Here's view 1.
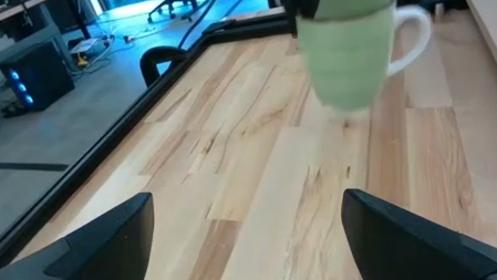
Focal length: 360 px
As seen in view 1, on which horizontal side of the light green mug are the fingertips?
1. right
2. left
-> 2.
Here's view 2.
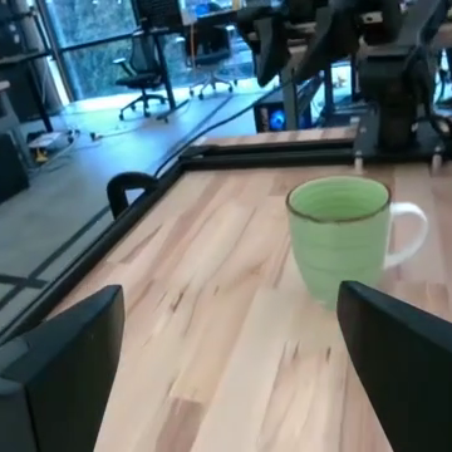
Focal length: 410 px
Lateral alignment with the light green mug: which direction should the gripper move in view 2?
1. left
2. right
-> 2.
